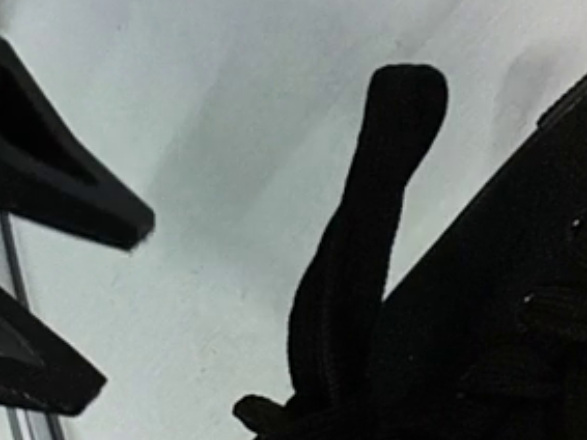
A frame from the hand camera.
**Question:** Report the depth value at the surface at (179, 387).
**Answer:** 0.251 m

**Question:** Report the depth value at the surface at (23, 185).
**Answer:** 0.141 m

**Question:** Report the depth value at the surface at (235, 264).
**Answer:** 0.236 m

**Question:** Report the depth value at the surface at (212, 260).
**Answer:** 0.246 m

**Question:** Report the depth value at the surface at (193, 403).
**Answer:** 0.244 m

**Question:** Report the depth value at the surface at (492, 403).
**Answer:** 0.113 m

